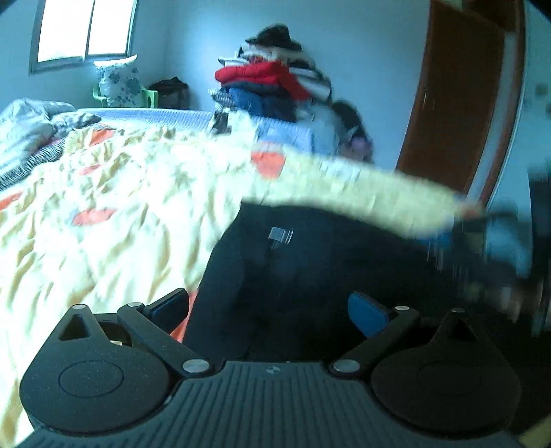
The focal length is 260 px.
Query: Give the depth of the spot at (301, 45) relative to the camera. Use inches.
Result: approximately 75.7 in
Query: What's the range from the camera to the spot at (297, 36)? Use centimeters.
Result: approximately 187.6 cm
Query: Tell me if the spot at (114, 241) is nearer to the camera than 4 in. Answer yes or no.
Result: no
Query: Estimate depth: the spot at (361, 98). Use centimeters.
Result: approximately 204.5 cm
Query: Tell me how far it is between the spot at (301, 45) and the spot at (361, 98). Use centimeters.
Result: approximately 75.0 cm
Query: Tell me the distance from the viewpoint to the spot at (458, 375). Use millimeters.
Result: approximately 46 mm
